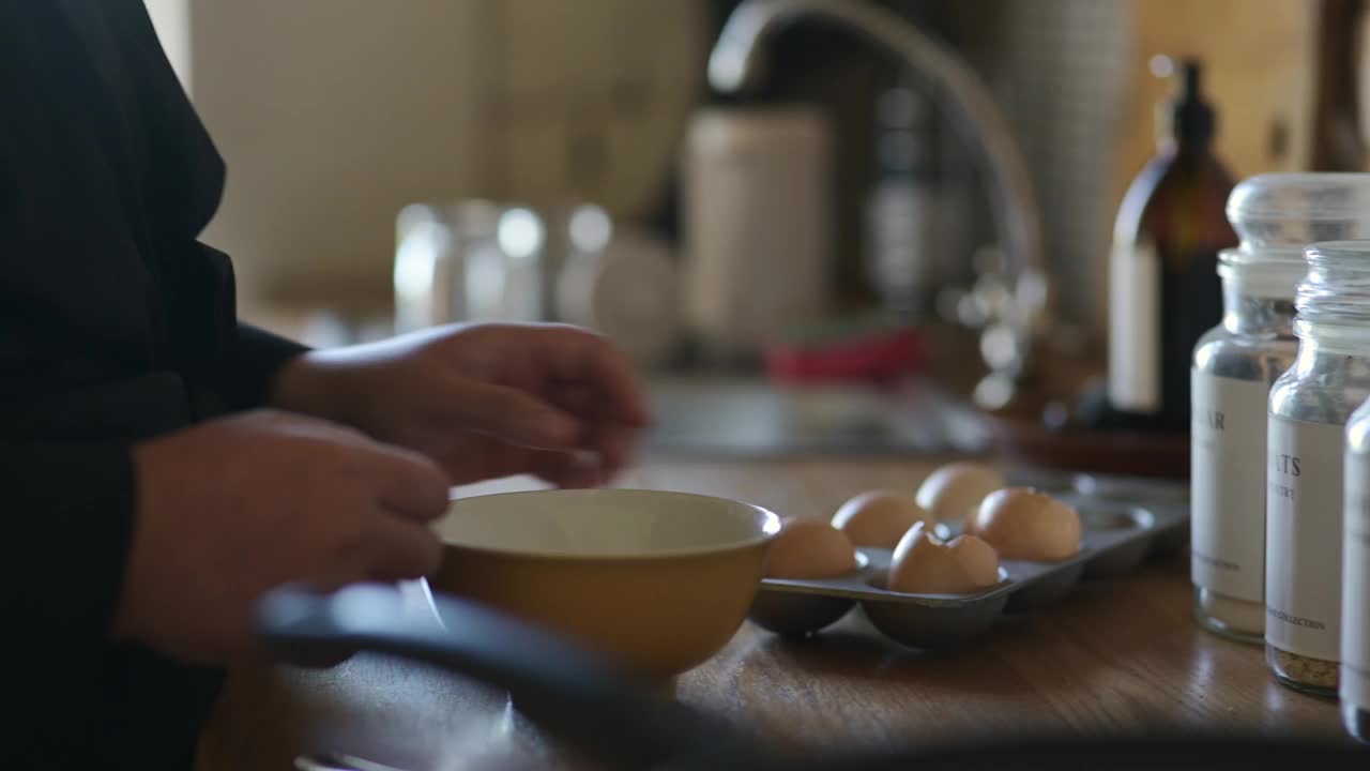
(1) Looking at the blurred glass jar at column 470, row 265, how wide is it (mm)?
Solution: 103 millimetres
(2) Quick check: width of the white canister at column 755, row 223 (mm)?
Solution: 143 millimetres
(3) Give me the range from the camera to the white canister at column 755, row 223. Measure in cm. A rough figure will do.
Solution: 225 centimetres
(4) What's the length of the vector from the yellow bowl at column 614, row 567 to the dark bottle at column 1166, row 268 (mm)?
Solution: 474 millimetres
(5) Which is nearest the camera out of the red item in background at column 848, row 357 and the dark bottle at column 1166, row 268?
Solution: the dark bottle
